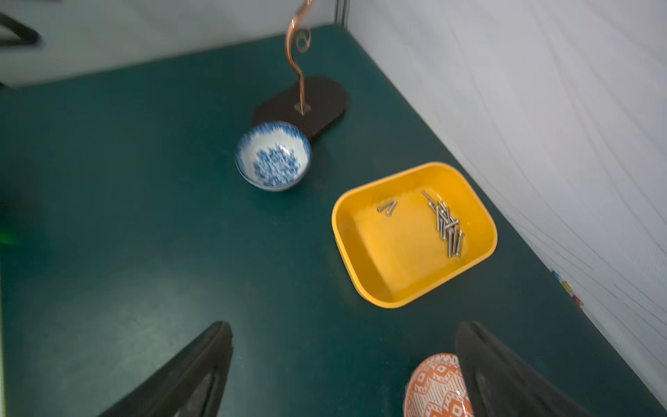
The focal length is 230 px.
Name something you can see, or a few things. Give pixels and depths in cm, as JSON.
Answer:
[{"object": "orange bowl", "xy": [436, 386], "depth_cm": 31.2}, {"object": "stand", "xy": [318, 101], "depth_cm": 52.8}, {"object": "screws", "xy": [448, 227], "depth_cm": 43.9}, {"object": "mat", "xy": [143, 179], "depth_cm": 39.5}, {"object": "blue bowl", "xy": [274, 155], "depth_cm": 41.7}, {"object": "box", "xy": [389, 259], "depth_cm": 40.3}]

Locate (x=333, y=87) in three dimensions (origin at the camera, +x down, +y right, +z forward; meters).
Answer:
(-0.260, -0.011, 0.558)

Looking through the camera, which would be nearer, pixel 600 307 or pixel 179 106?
pixel 600 307

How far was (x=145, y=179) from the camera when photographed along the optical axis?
39.5cm

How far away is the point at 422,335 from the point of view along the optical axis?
1.166 feet

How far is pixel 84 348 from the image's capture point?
0.938 feet

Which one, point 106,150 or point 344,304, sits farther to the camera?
point 106,150

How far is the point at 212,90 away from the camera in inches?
20.13

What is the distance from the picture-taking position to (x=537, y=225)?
1.405 ft

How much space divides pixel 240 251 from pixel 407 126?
446 mm

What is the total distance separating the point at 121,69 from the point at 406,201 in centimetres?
65.4

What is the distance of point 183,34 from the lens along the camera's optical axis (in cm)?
53.1

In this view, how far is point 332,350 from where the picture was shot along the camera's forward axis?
32.6 cm

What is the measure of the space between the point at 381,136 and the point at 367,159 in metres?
0.08

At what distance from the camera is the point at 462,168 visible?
1.727ft

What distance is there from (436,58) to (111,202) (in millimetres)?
657

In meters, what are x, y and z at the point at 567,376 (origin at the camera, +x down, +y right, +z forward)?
(0.249, 0.355, 0.362)

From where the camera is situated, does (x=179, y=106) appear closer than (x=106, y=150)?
No
